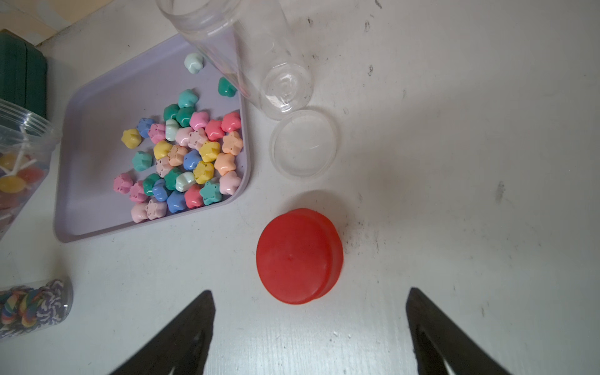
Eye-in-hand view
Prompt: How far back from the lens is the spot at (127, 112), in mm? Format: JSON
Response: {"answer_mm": 297}

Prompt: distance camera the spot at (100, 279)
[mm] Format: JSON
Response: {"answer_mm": 264}

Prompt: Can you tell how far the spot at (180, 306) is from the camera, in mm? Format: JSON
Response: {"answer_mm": 222}

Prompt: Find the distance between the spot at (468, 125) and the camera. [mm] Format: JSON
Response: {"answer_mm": 169}

